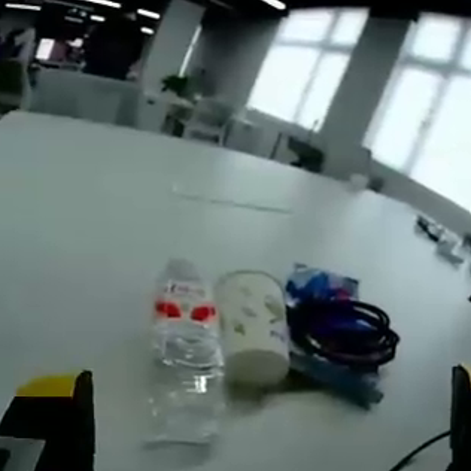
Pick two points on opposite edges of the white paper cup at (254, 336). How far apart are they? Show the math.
Actual size ≈ 9.7 cm
Edge pixels: (246, 270), (261, 387)
Apparent size = √((261 - 246)² + (387 - 270)²) = 118 px
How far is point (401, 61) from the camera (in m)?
2.53
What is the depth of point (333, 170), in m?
1.64
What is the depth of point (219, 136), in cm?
329.9
